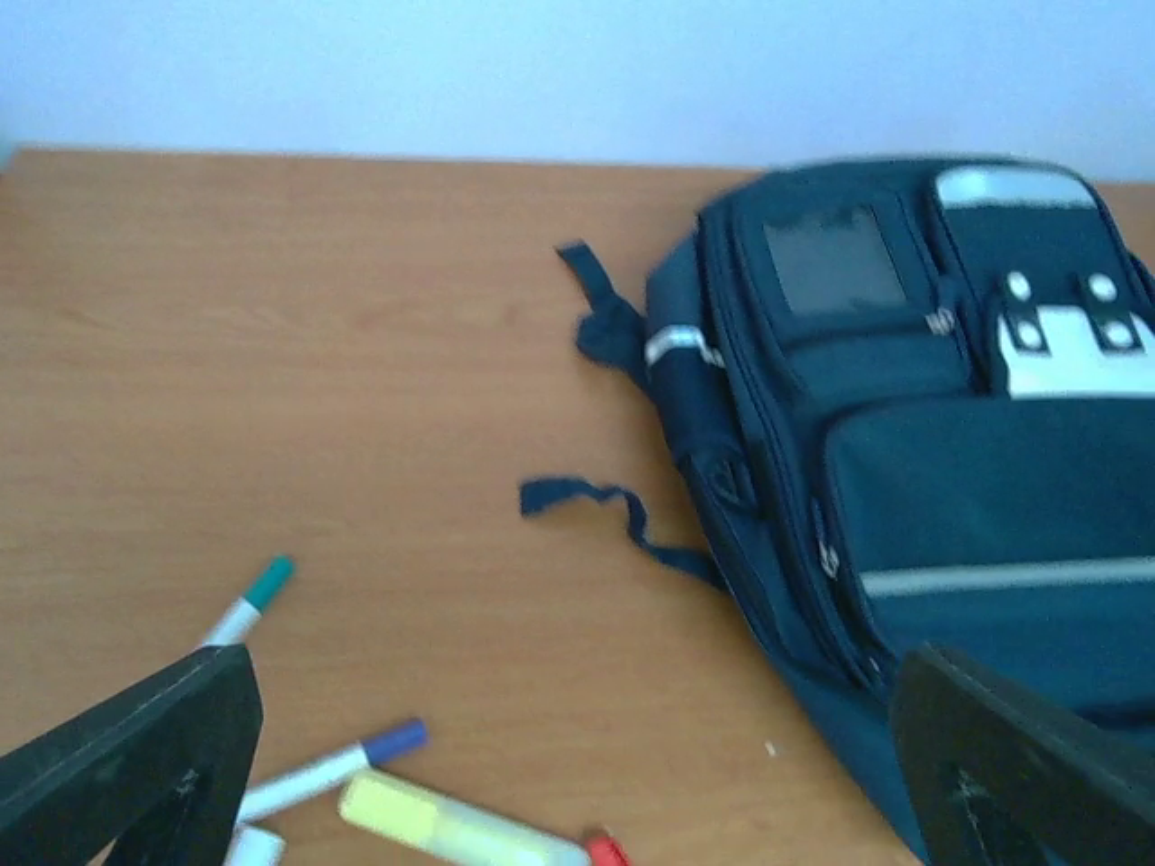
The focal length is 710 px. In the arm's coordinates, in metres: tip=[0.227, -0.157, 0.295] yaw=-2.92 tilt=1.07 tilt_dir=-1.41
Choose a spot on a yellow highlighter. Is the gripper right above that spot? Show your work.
Yellow highlighter: at (453, 825)
Spot straight below the gripper: below the image
Error right in the image ≈ -0.028 m
Error up in the image ≈ 0.017 m
Image right, in the arm's axes = (cos(yaw), sin(yaw)) = (cos(-2.92), sin(-2.92)) = (-0.976, -0.220)
Image up, in the arm's axes = (-sin(yaw), cos(yaw)) = (0.220, -0.976)
Move = error right × image right + error up × image up = -0.028 × (-0.976, -0.220) + 0.017 × (0.220, -0.976) = (0.031, -0.010) m
Goal = tip + move = (0.227, -0.157) + (0.031, -0.010) = (0.258, -0.167) m
Distance to move = √(0.031² + (-0.010)²) = 0.033 m
Lined up (within 0.02 m)? 0.033 ≥ 0.02, so no
